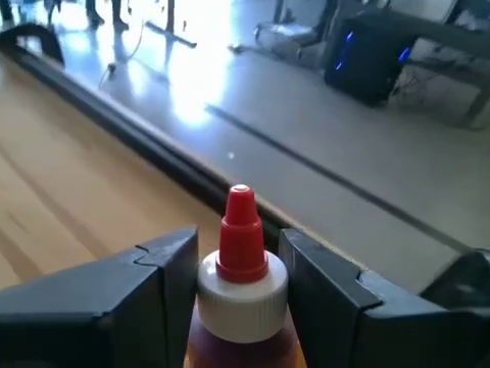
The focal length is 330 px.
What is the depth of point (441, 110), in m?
2.438
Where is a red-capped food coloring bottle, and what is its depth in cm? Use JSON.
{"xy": [240, 335], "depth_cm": 8.7}
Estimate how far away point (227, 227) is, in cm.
9.0
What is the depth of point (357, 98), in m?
2.452
